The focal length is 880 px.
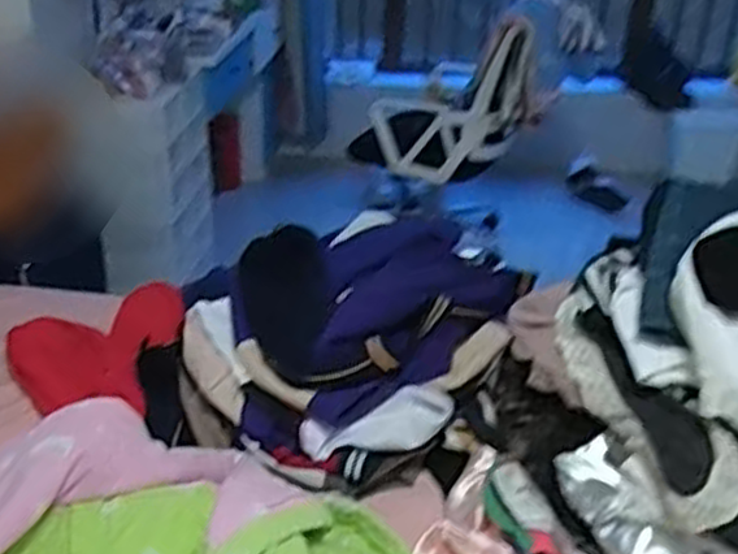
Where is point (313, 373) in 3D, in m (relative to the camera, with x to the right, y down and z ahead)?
(-0.090, 0.149, 1.334)

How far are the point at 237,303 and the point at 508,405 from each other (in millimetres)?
466

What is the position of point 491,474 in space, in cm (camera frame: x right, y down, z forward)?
(16.8, 28.9, 132.1)

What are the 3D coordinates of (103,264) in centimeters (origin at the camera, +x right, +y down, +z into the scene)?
(-73.0, -3.3, 231.2)

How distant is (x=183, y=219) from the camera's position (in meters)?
2.80

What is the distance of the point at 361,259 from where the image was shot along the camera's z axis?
1641 mm

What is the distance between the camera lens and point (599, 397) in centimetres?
121.1

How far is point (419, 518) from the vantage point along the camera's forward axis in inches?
56.32

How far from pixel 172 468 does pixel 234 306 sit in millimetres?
371

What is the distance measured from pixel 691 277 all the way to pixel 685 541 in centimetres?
33.0

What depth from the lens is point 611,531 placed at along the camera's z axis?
3.899 feet

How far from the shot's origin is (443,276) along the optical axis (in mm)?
1663

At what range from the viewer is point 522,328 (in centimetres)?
132.1

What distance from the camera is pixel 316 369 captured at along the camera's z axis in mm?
1336

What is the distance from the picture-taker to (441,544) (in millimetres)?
1229
